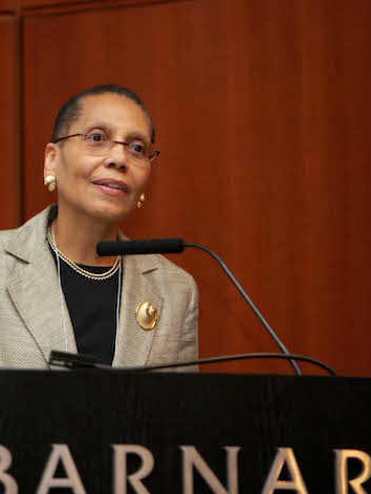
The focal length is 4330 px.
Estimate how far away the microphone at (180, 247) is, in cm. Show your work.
Opposite edges: (97, 245), (300, 367)
Physical span across the line of sight: about 27.3 cm
Span in the image = sqrt((300 - 97)^2 + (367 - 245)^2) = 237 px
Depth = focal length * physical span / span in the image = 4330 * 27.3 / 237 = 498.8 cm
